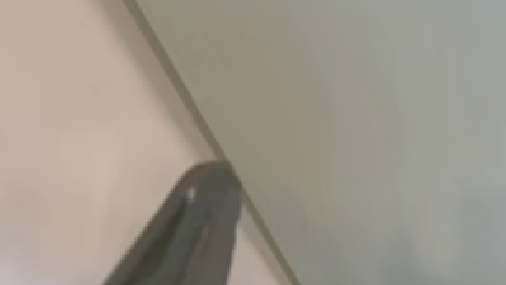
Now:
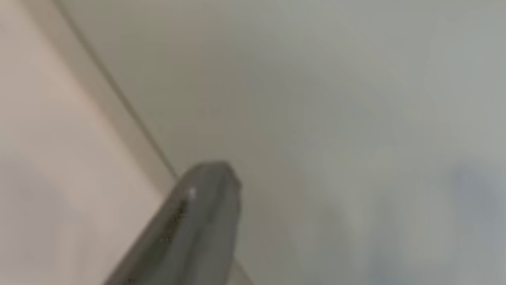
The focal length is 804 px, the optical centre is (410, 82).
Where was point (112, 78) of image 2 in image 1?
[160, 42]
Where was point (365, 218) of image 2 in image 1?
[376, 173]
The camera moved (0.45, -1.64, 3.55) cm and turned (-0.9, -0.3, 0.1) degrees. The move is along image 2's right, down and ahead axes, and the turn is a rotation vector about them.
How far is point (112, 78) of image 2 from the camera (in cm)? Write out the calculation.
Match in image 1: (160, 42)
Lens distortion: small
Without the rotation = (160, 42) rotated by (0.9, 0.3, -0.1) degrees = (164, 30)
Parallax in x = 164 - 112 = 52 px
Pixels from centre = 164 - 410 = -246 px
Depth = (focal length * move right - pixels from centre * move ahead) / parallax = (804 * 0.45 - (-246) * 3.55) / 52 = (361.8 - (-873.3)) / 52 = 1235.1 / 52 = 23.8 cm
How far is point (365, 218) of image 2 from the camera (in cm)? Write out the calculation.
Match in image 1: (376, 173)
Lens distortion: small
Without the rotation = (376, 173) rotated by (0.9, 0.3, -0.1) degrees = (380, 160)
Parallax in y = 160 - 218 = -58 px
Pixels from centre = 160 - 82 = 78 px
Depth = (focal length * move down - pixels from centre * move ahead) / parallax = (804 * (-1.64) - 78 * 3.55) / (-58) = (-1318.56 - 276.9) / (-58) = -1595.46 / (-58) = 27.5 cm
